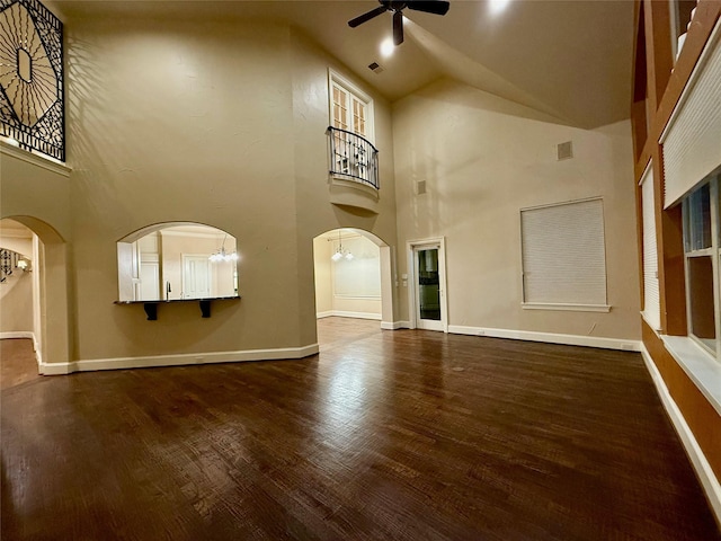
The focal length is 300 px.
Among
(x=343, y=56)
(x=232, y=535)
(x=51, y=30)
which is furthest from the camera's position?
(x=343, y=56)

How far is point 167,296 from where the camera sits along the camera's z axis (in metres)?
8.38

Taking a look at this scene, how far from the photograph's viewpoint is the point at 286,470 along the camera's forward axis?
6.34 feet

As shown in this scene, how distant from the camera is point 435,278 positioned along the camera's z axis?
6.65 m

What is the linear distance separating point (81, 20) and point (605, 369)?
28.1ft

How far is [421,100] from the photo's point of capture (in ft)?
21.6

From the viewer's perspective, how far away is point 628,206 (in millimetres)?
4371

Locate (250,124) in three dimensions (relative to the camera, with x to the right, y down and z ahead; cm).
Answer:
(-169, -225, 461)

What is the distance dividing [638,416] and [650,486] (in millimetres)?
1043

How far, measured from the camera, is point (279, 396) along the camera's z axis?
316 cm

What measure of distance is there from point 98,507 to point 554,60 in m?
5.89

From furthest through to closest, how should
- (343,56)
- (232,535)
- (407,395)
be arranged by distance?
(343,56) → (407,395) → (232,535)

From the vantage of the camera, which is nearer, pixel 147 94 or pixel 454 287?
pixel 147 94

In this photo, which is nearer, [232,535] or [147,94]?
[232,535]

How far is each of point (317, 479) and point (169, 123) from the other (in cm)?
503

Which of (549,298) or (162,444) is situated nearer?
(162,444)

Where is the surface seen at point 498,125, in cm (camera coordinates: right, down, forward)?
(256, -268, 554)

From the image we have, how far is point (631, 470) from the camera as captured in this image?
1.84 meters

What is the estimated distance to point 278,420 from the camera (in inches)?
103

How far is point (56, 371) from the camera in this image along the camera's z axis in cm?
411

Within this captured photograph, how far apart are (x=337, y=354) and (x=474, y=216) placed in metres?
3.70

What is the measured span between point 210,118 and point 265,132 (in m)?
0.83

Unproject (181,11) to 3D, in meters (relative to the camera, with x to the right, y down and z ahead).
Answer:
(-2.64, -3.83, 4.42)
